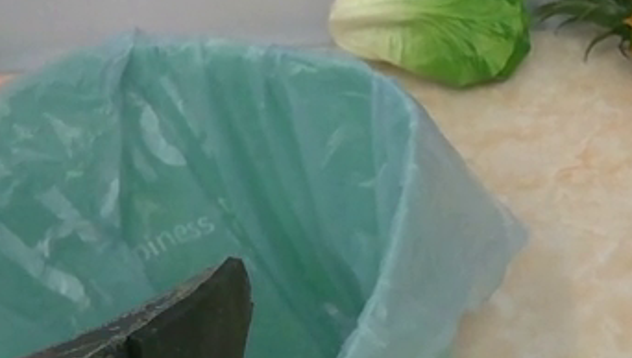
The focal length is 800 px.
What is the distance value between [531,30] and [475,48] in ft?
0.304

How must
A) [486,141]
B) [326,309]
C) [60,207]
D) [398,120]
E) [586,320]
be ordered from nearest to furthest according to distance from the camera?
[398,120] < [60,207] < [326,309] < [586,320] < [486,141]

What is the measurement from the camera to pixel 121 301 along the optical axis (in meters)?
0.446

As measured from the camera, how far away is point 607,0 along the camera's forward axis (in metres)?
0.648

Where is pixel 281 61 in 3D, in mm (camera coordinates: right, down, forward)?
(-14, -54, 381)

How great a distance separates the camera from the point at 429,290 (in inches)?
12.03

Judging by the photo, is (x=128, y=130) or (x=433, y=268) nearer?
(x=433, y=268)

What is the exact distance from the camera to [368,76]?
0.360 metres

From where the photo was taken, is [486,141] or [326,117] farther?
[486,141]

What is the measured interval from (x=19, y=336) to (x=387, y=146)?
18.9 cm

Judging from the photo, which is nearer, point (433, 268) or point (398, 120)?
point (433, 268)

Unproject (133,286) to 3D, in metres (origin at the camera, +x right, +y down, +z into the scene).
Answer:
(-0.091, 0.056, 0.449)

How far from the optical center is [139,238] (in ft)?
1.463

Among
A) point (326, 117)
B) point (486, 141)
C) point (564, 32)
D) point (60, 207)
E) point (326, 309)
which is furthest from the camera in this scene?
point (564, 32)

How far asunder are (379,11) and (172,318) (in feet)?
1.955

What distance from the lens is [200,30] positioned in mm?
813

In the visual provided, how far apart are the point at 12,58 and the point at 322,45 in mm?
309

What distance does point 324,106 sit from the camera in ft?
1.252

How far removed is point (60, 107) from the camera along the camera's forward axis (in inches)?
16.08

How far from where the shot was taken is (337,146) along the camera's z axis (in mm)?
388

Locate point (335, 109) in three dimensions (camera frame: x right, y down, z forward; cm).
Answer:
(1.1, -3.2, 37.9)

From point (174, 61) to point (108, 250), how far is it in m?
0.104

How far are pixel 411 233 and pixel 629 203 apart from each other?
1.136 ft
